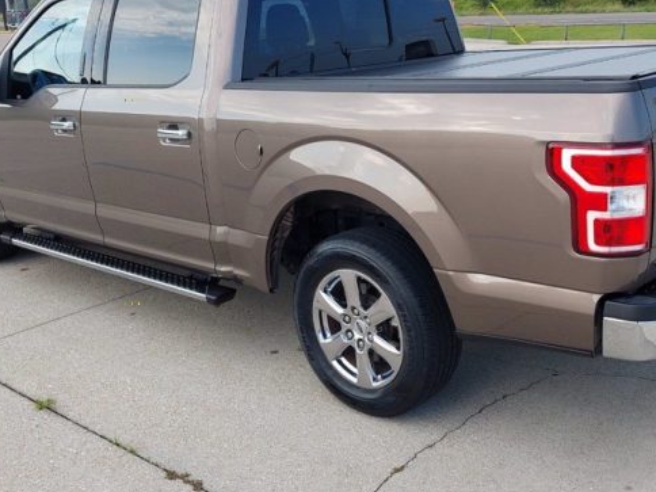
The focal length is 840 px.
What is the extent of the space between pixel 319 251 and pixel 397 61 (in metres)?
1.43

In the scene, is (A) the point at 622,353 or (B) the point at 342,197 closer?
(A) the point at 622,353

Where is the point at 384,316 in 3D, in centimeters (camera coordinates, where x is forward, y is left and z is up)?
(335, -22, -28)

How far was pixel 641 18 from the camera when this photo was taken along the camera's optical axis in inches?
1465

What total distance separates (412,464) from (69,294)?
2.90 m

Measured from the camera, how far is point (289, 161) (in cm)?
350

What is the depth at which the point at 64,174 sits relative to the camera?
481 cm

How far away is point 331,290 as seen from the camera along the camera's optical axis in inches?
141

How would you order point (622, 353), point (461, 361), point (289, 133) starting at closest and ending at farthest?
1. point (622, 353)
2. point (289, 133)
3. point (461, 361)

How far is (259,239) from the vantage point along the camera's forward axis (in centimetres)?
377

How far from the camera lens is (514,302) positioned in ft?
9.51

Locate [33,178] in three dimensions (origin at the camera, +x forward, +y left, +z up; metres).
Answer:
(5.09, 1.72, 0.40)

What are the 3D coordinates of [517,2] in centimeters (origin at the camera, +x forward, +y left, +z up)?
(5422, -1236, 1597)

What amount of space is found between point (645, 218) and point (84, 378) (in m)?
2.73

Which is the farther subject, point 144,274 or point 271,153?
point 144,274

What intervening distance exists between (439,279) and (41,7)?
3185 mm

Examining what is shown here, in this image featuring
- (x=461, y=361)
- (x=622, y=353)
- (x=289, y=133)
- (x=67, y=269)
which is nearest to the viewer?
(x=622, y=353)

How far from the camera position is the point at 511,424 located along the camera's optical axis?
11.3ft

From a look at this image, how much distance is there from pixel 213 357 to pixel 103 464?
3.34ft

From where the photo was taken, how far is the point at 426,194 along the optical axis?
3.03m

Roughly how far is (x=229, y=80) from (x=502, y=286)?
1.59 m

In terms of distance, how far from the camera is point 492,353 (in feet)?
13.6
